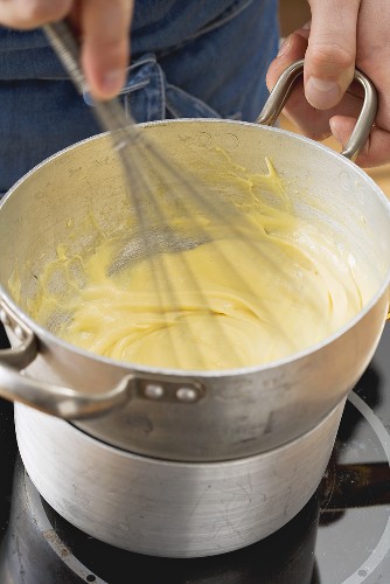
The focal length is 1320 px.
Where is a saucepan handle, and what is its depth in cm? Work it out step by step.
Pixel: (287, 89)
Opposite edges: (271, 92), (374, 119)
Size in pixels = √((374 - 271)² + (119 - 92)²) = 106 px
Real size ≈ 6.3 cm
Distance from the camera = focal length × real size / size in pixels = 1320 × 6.3 / 106 = 78.5 cm
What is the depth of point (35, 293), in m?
0.78
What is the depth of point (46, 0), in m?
0.56
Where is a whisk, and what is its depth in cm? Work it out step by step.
Pixel: (171, 231)
Opposite edges: (63, 21), (238, 367)
Size in pixels = √((238 - 63)² + (367 - 21)²) = 388 px
Real size ≈ 24.0 cm
Distance from the camera = focal length × real size / size in pixels = 1320 × 24.0 / 388 = 81.6 cm
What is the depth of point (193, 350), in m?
0.76
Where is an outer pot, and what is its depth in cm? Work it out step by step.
Pixel: (169, 488)
Opposite edges: (32, 479), (310, 495)
Size in pixels = √((310 - 32)² + (495 - 479)²) = 278 px
Real size ≈ 14.4 cm
Distance from the camera = focal length × real size / size in pixels = 1320 × 14.4 / 278 = 68.4 cm
